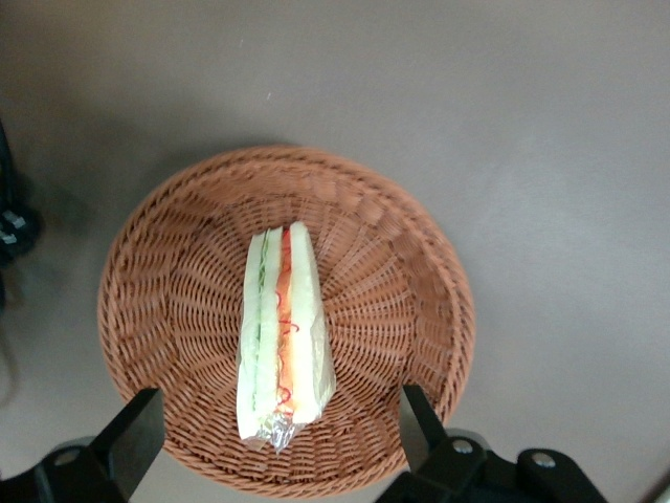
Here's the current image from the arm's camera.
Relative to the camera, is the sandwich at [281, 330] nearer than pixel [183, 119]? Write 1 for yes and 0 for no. 1
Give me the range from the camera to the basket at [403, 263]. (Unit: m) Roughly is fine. 0.33
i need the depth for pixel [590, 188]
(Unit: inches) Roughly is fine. 13
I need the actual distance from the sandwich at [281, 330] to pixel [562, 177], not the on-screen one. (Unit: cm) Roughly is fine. 25
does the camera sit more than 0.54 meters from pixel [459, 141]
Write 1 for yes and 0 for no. 0
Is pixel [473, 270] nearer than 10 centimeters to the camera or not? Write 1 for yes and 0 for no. 0
